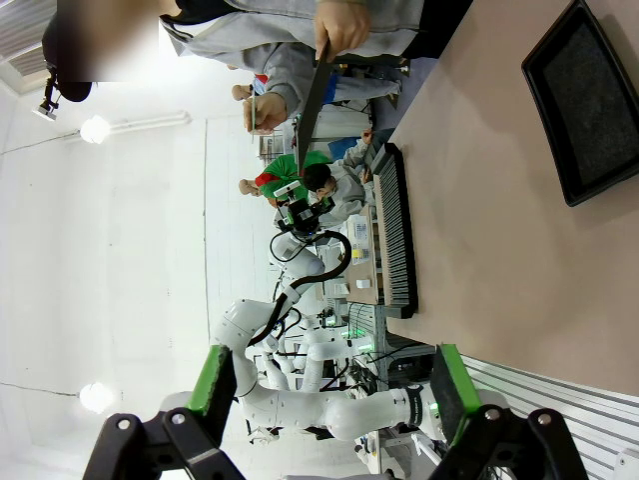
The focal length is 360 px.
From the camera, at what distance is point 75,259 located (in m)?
4.90

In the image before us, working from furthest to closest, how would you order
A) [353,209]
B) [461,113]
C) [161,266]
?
[161,266], [353,209], [461,113]

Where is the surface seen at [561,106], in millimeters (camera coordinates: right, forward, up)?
(272, 321, 160)

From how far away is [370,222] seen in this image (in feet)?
6.97

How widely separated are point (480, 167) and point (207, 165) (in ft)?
18.04

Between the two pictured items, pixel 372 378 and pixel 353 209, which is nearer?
pixel 372 378

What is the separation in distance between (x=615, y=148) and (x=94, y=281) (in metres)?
6.12

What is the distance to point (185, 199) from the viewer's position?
5.38 meters

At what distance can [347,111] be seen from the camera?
14.633 ft

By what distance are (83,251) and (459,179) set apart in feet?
19.55

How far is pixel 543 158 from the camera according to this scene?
389 mm

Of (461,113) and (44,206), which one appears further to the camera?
(44,206)

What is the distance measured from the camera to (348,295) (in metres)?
2.76

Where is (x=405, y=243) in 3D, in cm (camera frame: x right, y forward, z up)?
(22.1, 92.2, 1.2)

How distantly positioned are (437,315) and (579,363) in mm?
452

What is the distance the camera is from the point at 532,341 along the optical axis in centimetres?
43.2

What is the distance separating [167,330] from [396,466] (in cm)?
393.7

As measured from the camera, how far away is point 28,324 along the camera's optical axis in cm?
415.9

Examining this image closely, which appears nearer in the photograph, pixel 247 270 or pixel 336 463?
pixel 336 463

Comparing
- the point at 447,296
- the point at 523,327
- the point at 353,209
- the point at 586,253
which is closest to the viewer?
the point at 586,253

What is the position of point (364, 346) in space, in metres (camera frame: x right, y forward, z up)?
(0.263, 2.101, -0.591)

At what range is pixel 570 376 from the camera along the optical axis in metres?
0.34

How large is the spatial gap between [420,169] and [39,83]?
5488 millimetres
